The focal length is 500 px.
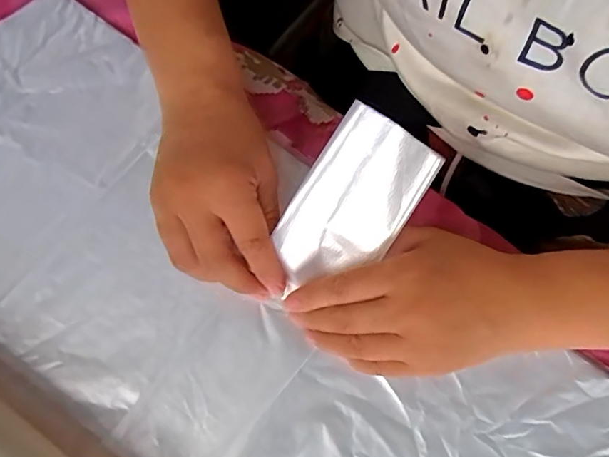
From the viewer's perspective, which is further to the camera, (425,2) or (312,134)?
(312,134)

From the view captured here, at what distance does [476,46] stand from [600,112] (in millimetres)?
65

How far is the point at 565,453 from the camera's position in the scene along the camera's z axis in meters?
0.274

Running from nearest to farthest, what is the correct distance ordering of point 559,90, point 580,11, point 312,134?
point 580,11 → point 559,90 → point 312,134

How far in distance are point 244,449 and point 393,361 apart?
0.340 ft

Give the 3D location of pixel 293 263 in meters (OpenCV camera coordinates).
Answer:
(-0.006, 0.021, 0.298)

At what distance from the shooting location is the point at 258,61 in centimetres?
37.0

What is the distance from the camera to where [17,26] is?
37.5 centimetres

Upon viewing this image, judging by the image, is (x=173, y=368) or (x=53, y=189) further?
(x=53, y=189)

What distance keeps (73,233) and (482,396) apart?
10.87 inches

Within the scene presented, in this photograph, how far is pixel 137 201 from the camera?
33.9 cm

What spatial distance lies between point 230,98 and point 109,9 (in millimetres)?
154

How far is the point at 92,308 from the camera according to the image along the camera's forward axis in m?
0.322

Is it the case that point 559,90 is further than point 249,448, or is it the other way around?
point 249,448

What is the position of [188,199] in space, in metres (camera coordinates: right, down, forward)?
(-0.060, -0.015, 0.268)

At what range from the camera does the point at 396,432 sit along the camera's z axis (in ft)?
0.943

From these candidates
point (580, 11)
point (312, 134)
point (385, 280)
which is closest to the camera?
point (580, 11)

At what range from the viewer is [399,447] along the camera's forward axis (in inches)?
11.25

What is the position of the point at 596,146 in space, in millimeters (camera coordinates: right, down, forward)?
(148, -42, 238)

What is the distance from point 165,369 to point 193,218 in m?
0.101

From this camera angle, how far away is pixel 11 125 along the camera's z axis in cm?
35.8

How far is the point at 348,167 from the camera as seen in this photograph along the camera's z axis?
0.267m

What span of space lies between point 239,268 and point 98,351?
0.355 ft
